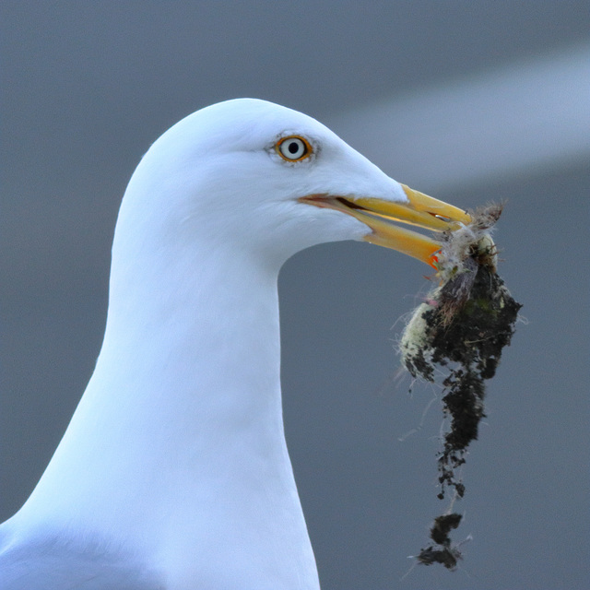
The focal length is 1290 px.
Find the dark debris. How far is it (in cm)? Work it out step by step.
Pixel: (461, 352)
Edge pixels: (439, 562), (475, 214)
Apparent span = √((475 - 439)² + (562 - 214)²) = 350 px
Actual span ≈ 13.0 cm
Distance = focal length × actual span / apparent span = 1290 × 13.0 / 350 = 47.9 cm
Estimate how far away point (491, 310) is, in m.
0.478
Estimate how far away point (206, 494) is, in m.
0.444
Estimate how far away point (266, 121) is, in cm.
46.3
